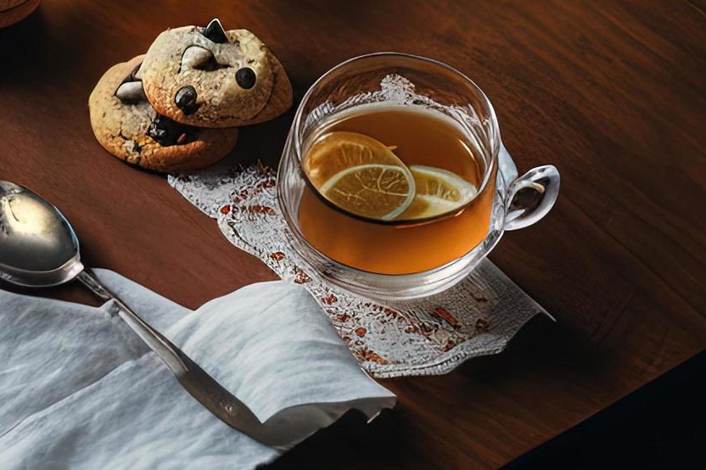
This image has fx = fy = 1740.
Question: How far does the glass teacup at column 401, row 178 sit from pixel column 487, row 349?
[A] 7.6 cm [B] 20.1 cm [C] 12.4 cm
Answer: A

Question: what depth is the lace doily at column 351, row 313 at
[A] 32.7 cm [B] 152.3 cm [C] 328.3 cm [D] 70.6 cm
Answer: D

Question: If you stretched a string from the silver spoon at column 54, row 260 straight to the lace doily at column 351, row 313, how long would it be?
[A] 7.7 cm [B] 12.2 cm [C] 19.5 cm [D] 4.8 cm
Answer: B

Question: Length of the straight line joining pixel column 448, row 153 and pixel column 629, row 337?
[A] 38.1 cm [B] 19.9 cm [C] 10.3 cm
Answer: C

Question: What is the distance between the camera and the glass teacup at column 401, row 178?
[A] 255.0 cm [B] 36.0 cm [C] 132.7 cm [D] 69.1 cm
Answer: D

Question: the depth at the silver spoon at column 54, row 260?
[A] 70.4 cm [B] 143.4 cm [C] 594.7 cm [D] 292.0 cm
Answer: A

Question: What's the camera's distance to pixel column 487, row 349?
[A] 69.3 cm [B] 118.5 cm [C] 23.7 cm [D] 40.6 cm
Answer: A

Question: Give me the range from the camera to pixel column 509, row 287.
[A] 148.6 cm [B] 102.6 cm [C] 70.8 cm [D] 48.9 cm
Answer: C

